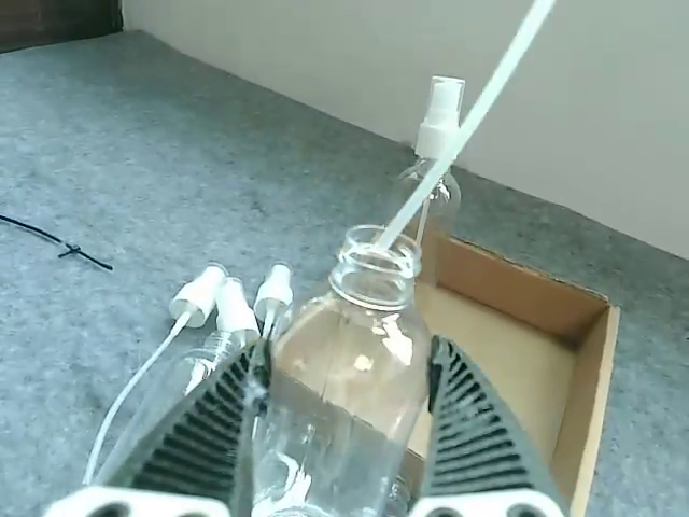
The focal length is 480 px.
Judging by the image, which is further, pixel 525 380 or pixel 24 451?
pixel 525 380

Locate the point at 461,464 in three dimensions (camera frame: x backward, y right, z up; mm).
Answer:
(-86, 19, -37)

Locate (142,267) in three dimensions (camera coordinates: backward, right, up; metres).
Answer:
(-0.329, -0.145, -0.006)

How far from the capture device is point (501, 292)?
32.7 cm

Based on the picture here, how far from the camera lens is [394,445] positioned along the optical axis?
0.411ft

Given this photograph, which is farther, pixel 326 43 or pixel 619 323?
pixel 326 43

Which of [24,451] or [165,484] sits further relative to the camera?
[24,451]

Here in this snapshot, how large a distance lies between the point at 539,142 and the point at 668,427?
0.844 feet

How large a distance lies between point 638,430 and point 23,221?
426 millimetres

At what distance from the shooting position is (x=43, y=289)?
11.97 inches

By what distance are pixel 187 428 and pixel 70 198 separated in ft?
1.165

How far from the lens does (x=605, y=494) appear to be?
0.243m

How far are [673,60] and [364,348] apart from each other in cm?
37.0

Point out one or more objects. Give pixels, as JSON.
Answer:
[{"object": "clear plastic bottle", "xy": [341, 404]}]

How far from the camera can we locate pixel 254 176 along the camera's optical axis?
0.434 m

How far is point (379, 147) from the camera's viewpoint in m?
0.505

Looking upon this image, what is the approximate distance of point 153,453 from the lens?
3.18 inches

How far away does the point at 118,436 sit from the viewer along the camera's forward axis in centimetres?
23.8
